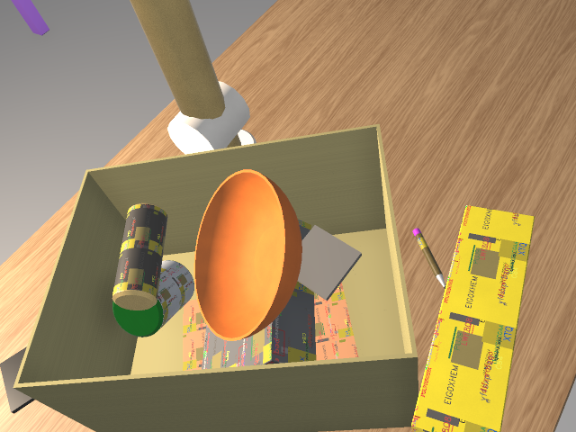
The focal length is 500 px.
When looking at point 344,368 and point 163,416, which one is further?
point 163,416

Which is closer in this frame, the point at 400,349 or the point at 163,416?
the point at 163,416

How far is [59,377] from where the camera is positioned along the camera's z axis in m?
0.572

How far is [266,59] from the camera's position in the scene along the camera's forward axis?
3.724 feet

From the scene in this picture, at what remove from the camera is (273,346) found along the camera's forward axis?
540mm

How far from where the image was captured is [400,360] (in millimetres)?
445

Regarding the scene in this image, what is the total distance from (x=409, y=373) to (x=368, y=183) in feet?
0.995

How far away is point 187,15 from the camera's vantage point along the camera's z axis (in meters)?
0.695

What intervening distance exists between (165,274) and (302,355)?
0.247 meters

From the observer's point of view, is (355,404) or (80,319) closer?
(355,404)

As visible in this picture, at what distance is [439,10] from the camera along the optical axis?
3.642 ft

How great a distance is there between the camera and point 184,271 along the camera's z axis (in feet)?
2.415

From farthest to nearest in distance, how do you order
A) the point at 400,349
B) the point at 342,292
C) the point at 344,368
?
the point at 342,292 → the point at 400,349 → the point at 344,368

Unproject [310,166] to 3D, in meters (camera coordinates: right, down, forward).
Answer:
(0.030, -0.066, 0.678)

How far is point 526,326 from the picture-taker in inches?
25.79

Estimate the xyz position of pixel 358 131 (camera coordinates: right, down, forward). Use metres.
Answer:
(0.088, -0.105, 0.627)

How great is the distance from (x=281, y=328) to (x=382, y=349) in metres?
0.184

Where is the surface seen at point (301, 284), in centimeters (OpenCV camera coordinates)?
(1.6, 8.4, 61.3)

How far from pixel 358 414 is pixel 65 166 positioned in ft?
6.221

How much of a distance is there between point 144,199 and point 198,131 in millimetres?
150

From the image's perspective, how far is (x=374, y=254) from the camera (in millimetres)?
764

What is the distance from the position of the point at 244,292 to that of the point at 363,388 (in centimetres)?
18.2

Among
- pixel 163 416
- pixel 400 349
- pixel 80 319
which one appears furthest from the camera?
pixel 400 349
